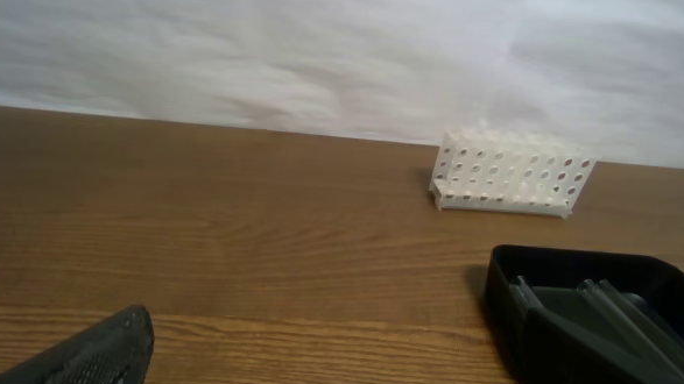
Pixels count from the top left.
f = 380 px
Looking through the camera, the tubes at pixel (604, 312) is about 351 mm away.
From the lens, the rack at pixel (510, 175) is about 464 mm away.
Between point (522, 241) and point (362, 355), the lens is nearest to point (362, 355).
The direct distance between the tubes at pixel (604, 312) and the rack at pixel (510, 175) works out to 178 mm.
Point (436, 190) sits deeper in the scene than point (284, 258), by 116 mm.
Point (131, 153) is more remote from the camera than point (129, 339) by 416 mm.
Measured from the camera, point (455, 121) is 629 mm away.
